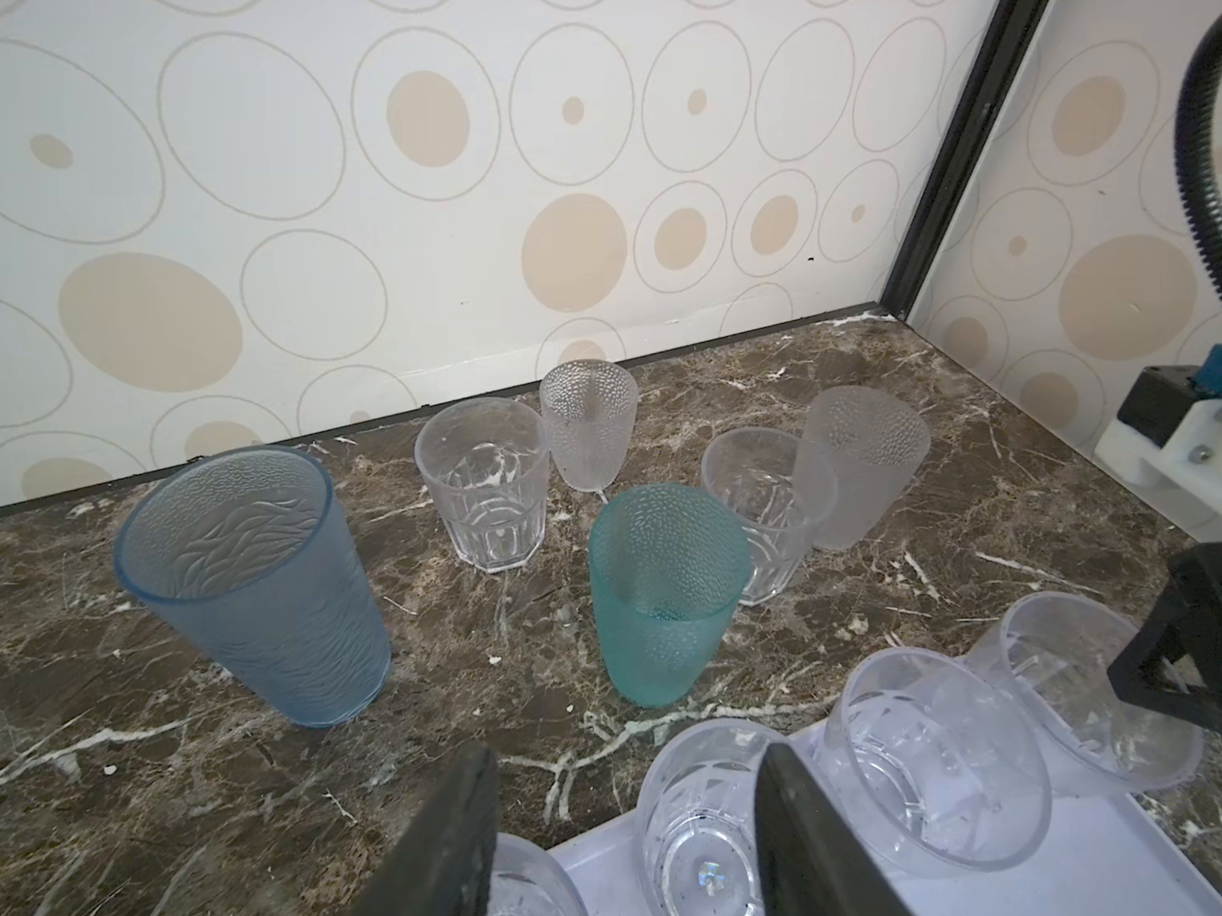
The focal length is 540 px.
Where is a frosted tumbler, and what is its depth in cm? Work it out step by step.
Position in the image: (236, 550)
Edges: (166, 480), (389, 661)
Apparent size = sqrt((389 - 166)**2 + (661 - 480)**2) = 287 px
Actual size ~ 14.3 cm
Depth = focal length * actual size / apparent size = 540 * 14.3 / 287 = 26.9 cm
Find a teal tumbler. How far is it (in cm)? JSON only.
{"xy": [653, 650], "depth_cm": 26.1}
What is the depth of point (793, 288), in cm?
64.5
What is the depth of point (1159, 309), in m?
0.479
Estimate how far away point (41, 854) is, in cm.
26.7
